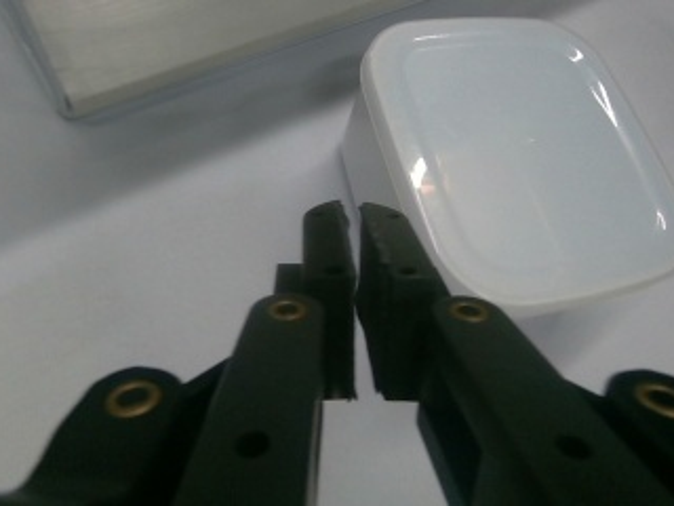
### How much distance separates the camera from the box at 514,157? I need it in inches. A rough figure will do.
7

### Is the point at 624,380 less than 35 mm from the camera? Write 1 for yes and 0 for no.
0

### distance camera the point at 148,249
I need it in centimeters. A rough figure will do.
19

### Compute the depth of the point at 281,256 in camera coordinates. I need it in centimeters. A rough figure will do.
20

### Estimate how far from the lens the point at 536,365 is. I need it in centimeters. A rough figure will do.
6

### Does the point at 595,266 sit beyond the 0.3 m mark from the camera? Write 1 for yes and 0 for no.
0

